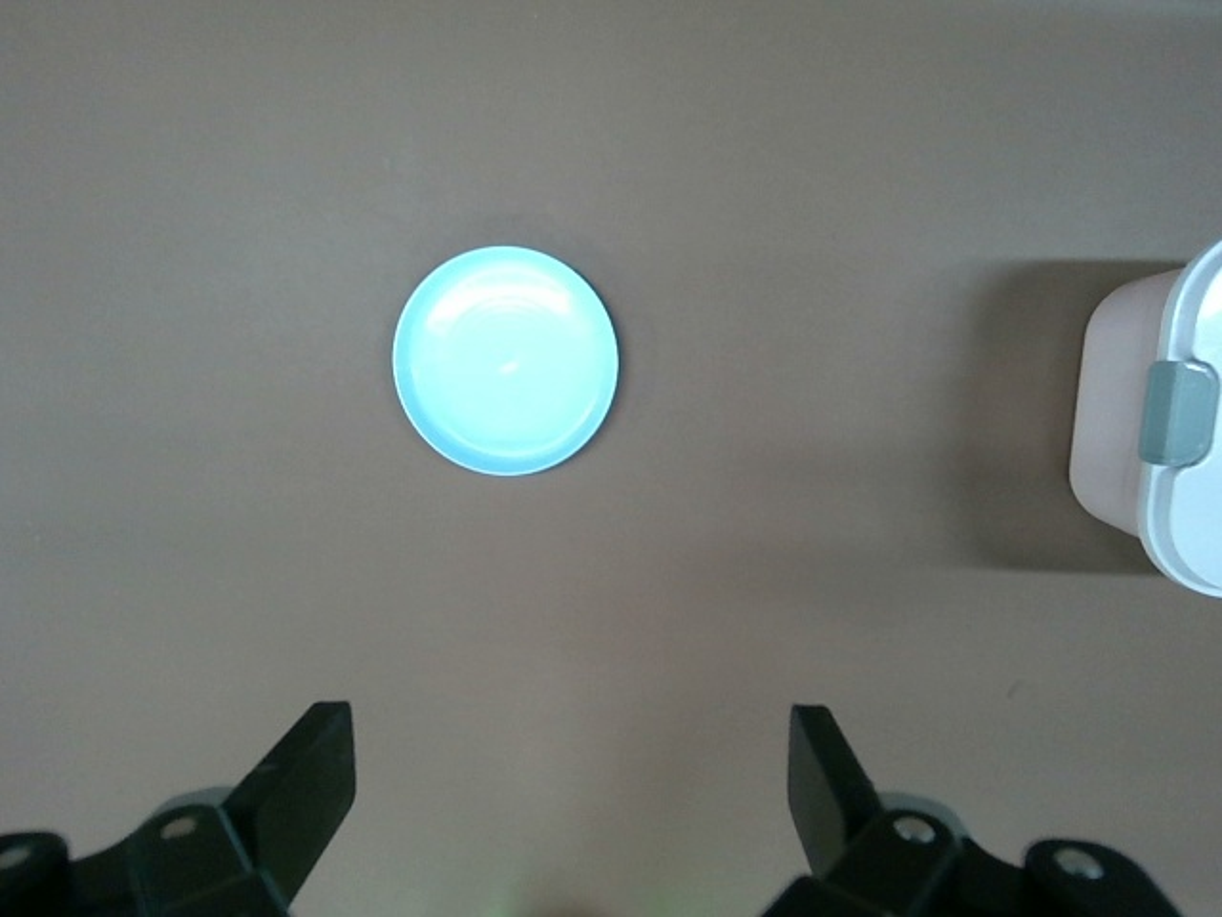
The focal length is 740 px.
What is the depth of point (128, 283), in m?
0.63
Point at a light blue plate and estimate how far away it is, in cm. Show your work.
Location: (506, 362)
Endpoints: (392, 362), (619, 362)
Span in pixels = 619 - 392 = 227 px
Physical span ~ 18.7 cm
Distance from the camera = focal length * physical span / span in pixels = 740 * 18.7 / 227 = 61.0 cm
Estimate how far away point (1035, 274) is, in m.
0.59
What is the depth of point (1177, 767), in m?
0.65
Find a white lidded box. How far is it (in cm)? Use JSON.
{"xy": [1165, 423], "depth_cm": 45.5}
